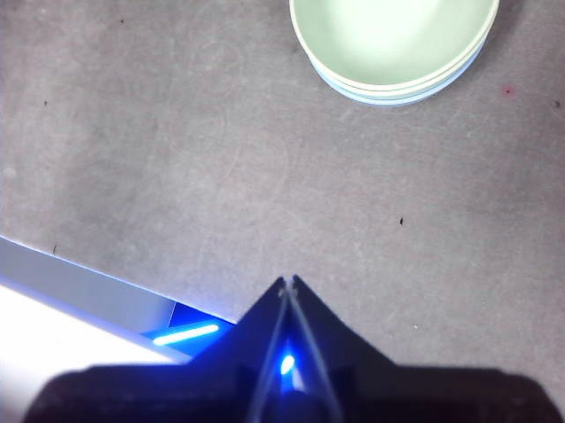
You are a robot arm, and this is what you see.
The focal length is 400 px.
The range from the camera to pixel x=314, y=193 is 14.0 inches.
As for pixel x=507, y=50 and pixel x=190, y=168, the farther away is pixel x=190, y=168.
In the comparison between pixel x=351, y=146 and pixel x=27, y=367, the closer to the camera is pixel x=351, y=146.
